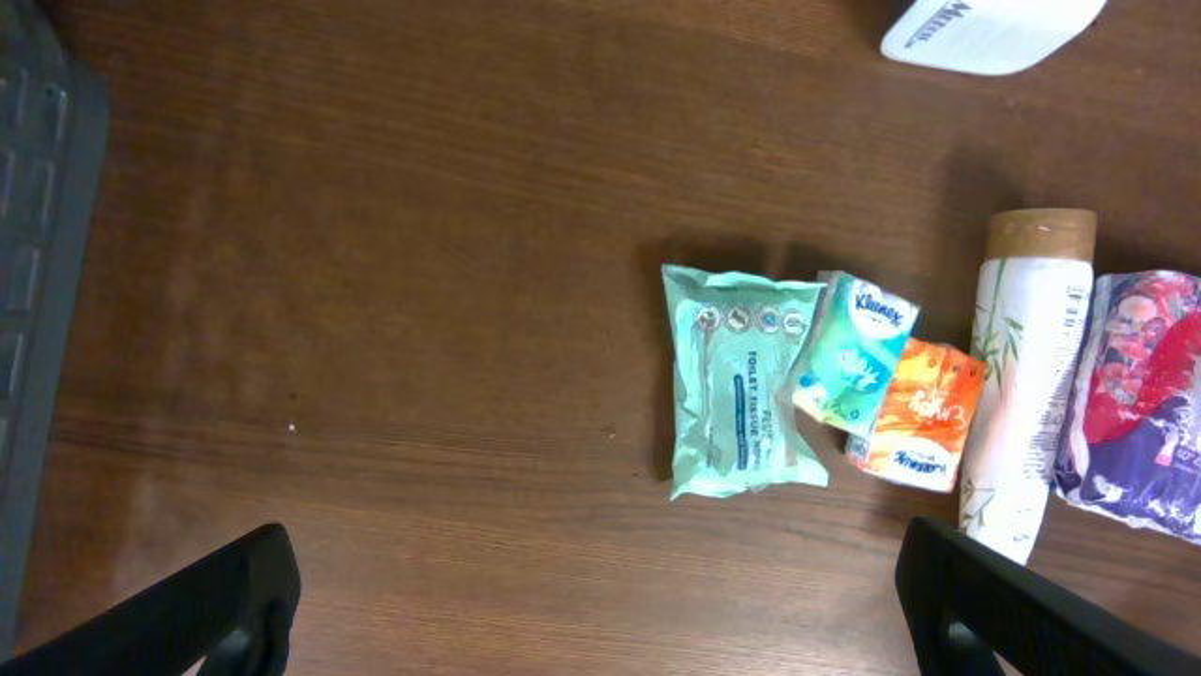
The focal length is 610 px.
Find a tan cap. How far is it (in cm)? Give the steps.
Pixel: (1033, 233)
Opposite edges: (1040, 256), (1042, 209)
Apparent size = sqrt((1042 - 1040)**2 + (256 - 209)**2) = 47 px
Actual size ~ 2.5 cm
Distance from the camera = focal length * actual size / apparent size = 610 * 2.5 / 47 = 32.4 cm
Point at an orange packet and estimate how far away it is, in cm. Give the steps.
Pixel: (911, 453)
Opposite edges: (896, 481), (935, 345)
Apparent size = sqrt((935 - 896)**2 + (481 - 345)**2) = 141 px
Actual size ~ 7.5 cm
Distance from the camera = focal length * actual size / apparent size = 610 * 7.5 / 141 = 32.4 cm
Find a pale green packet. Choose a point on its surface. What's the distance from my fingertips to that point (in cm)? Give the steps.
Where the fingertips would meet: pixel (596, 555), depth ~ 9.5 cm
Pale green packet: pixel (740, 312), depth ~ 30.6 cm
Forward = object depth - fingertip depth = 30.6 - 9.5 = 21.1 cm
Right of the fingertips ~ 7.0 cm
Down from the fingertips ~ -4.7 cm
Total distance = sqrt(forward**2 + right**2 + down**2) = sqrt(21.1**2 + 7.0**2 + (-4.7)**2) = 22.7 cm
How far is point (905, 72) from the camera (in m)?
0.344
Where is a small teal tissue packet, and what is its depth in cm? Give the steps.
Pixel: (852, 350)
Opposite edges: (821, 422), (873, 285)
Apparent size = sqrt((873 - 821)**2 + (422 - 285)**2) = 147 px
Actual size ~ 7.6 cm
Distance from the camera = focal length * actual size / apparent size = 610 * 7.6 / 147 = 31.5 cm
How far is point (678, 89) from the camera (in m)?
0.330
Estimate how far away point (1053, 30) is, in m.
0.297
